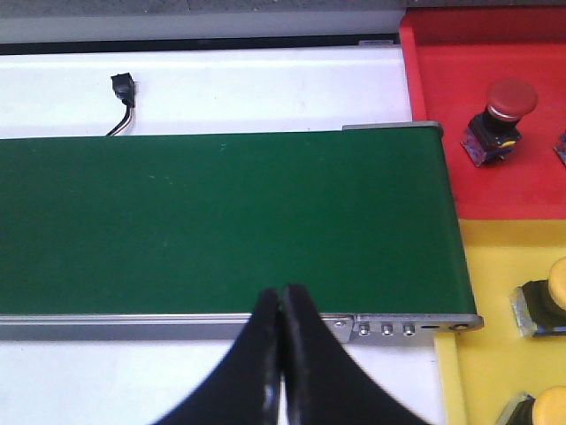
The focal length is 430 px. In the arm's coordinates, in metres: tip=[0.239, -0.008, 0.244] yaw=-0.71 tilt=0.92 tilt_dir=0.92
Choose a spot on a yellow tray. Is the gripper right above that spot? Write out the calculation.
Yellow tray: pixel (488, 365)
Going straight down, the gripper lands at: (315, 407)
Error right in the image ≈ 0.125 m
Error up in the image ≈ 0.035 m
Image right, in the arm's axes = (cos(yaw), sin(yaw)) = (cos(-0.71), sin(-0.71)) = (0.758, -0.652)
Image up, in the arm's axes = (-sin(yaw), cos(yaw)) = (0.652, 0.758)
Move = error right × image right + error up × image up = 0.125 × (0.758, -0.652) + 0.035 × (0.652, 0.758) = (0.118, -0.055) m
Target = tip + move = (0.239, -0.008) + (0.118, -0.055) = (0.357, -0.063) m
Distance to move = √(0.118² + (-0.055)²) = 0.130 m
Lined up (within 0.02 m)? 0.130 ≥ 0.02, so no
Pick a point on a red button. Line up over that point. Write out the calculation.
Red button: pixel (511, 96)
Going straight down, the gripper lands at: (315, 407)
Error right in the image ≈ 0.165 m
Error up in the image ≈ 0.217 m
Image right, in the arm's axes = (cos(yaw), sin(yaw)) = (cos(-0.71), sin(-0.71)) = (0.758, -0.652)
Image up, in the arm's axes = (-sin(yaw), cos(yaw)) = (0.652, 0.758)
Move = error right × image right + error up × image up = 0.165 × (0.758, -0.652) + 0.217 × (0.652, 0.758) = (0.267, 0.057) m
Target = tip + move = (0.239, -0.008) + (0.267, 0.057) = (0.506, 0.049) m
Distance to move = √(0.267² + 0.057²) = 0.273 m
Lined up before moving (within 0.02 m)? 0.273 ≥ 0.02, so no
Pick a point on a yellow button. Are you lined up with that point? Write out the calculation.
Yellow button: pixel (557, 278)
Going straight down, the gripper lands at: (315, 407)
Error right in the image ≈ 0.154 m
Error up in the image ≈ 0.069 m
Image right, in the arm's axes = (cos(yaw), sin(yaw)) = (cos(-0.71), sin(-0.71)) = (0.758, -0.652)
Image up, in the arm's axes = (-sin(yaw), cos(yaw)) = (0.652, 0.758)
Move = error right × image right + error up × image up = 0.154 × (0.758, -0.652) + 0.069 × (0.652, 0.758) = (0.162, -0.048) m
Target = tip + move = (0.239, -0.008) + (0.162, -0.048) = (0.401, -0.056) m
Distance to move = √(0.162² + (-0.048)²) = 0.169 m
Lined up (within 0.02 m)? 0.169 ≥ 0.02, so no
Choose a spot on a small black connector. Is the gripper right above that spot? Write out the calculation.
Small black connector: pixel (122, 83)
Going straight down, the gripper lands at: (315, 407)
Error right in the image ≈ -0.190 m
Error up in the image ≈ 0.323 m
Image right, in the arm's axes = (cos(yaw), sin(yaw)) = (cos(-0.71), sin(-0.71)) = (0.758, -0.652)
Image up, in the arm's axes = (-sin(yaw), cos(yaw)) = (0.652, 0.758)
Move = error right × image right + error up × image up = -0.190 × (0.758, -0.652) + 0.323 × (0.652, 0.758) = (0.067, 0.369) m
Target = tip + move = (0.239, -0.008) + (0.067, 0.369) = (0.306, 0.361) m
Distance to move = √(0.067² + 0.369²) = 0.375 m
Lined up (within 0.02 m)? 0.375 ≥ 0.02, so no
